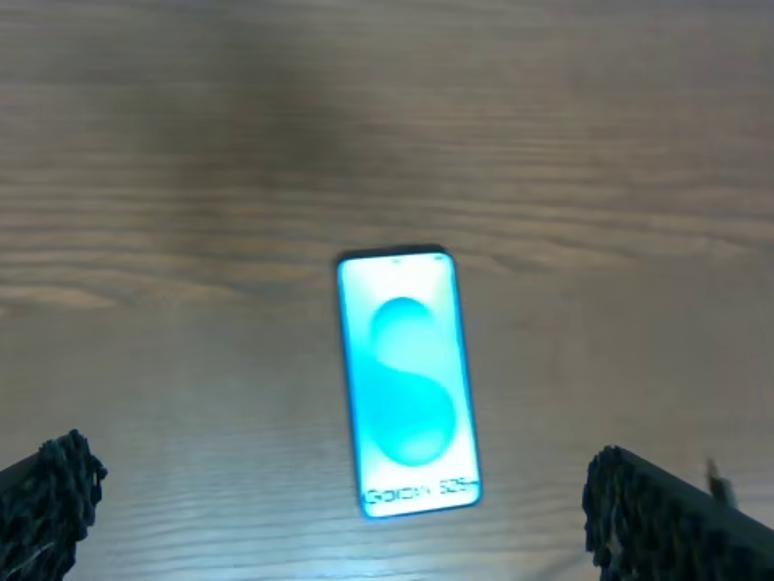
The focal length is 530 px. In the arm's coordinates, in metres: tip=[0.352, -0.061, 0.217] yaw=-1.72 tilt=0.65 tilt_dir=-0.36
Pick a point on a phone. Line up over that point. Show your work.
Phone: pixel (413, 433)
Spot straight below the gripper: (280, 411)
Gap right in the image ≈ 0.080 m
Gap up in the image ≈ -0.012 m
Image right, in the arm's axes = (cos(yaw), sin(yaw)) = (cos(-1.72), sin(-1.72)) = (-0.149, -0.989)
Image up, in the arm's axes = (-sin(yaw), cos(yaw)) = (0.989, -0.149)
Move = gap right × image right + gap up × image up = 0.080 × (-0.149, -0.989) + (-0.012) × (0.989, -0.149) = (-0.024, -0.077) m
Goal = tip + move = (0.352, -0.061) + (-0.024, -0.077) = (0.328, -0.138) m
Distance to move = √((-0.024)² + (-0.077)²) = 0.081 m
Lined up before moving (within 0.02 m)? 0.081 ≥ 0.02, so no
